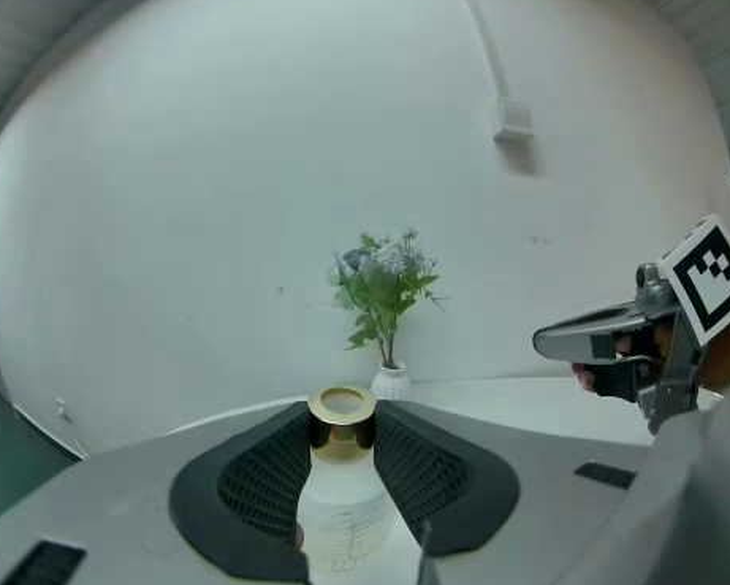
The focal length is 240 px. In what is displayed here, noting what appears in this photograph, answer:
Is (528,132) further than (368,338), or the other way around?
(528,132)

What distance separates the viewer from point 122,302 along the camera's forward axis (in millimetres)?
464

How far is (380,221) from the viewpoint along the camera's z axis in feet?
1.508

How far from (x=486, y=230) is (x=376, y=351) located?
0.339 m

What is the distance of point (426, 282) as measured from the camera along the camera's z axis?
1.225ft

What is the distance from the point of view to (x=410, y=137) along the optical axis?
0.438m

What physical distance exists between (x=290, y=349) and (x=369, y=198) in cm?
35.3

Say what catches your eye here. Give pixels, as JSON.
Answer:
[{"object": "small bottle", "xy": [338, 503]}]

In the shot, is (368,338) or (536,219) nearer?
(368,338)

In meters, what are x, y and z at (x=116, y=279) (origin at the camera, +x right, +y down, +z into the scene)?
(-0.681, -0.031, 0.455)

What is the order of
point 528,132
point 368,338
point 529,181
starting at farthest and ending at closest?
point 529,181 → point 528,132 → point 368,338

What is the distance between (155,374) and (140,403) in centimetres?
15.9

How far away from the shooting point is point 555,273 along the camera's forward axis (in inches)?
19.09

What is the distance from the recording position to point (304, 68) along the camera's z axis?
405 millimetres

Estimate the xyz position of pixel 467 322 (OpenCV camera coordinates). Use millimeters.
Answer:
(218, 64, 492)

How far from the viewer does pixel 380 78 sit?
0.416 meters

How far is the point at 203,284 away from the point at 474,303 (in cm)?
59.3

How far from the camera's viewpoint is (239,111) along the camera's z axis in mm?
414
